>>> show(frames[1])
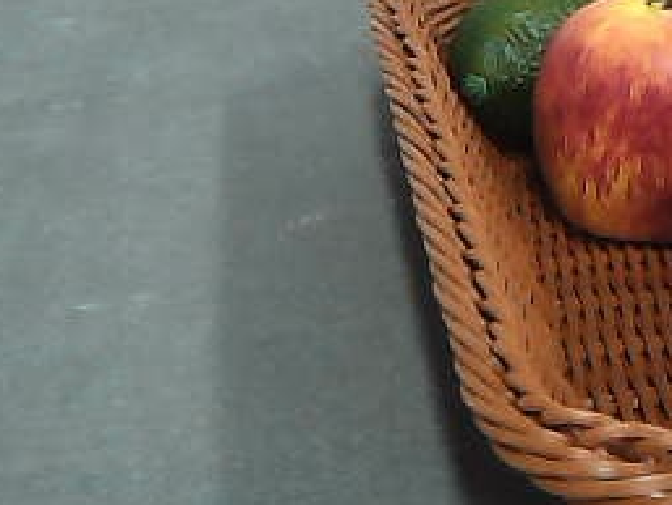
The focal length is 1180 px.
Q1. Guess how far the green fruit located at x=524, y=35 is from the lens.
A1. about 383 mm

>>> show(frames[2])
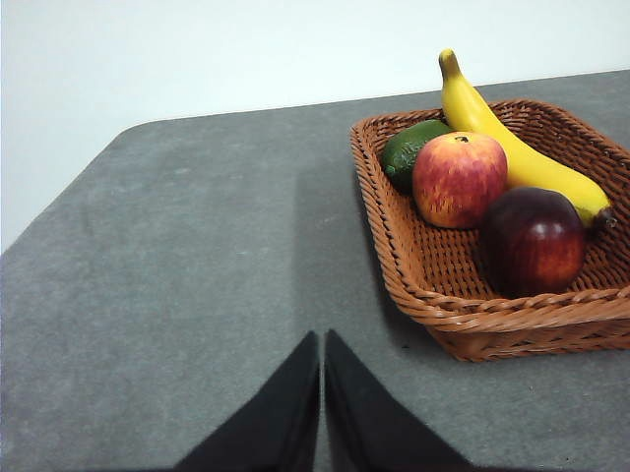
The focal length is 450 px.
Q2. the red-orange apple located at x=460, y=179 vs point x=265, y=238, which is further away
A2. point x=265, y=238

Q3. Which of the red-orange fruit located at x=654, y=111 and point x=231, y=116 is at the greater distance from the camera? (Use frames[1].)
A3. point x=231, y=116

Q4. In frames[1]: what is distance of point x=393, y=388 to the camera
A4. about 327 mm

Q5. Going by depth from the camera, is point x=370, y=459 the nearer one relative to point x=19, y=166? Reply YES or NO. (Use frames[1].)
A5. YES

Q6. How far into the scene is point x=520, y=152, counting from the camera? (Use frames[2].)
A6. about 362 mm

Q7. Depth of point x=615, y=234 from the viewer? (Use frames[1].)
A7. about 351 mm

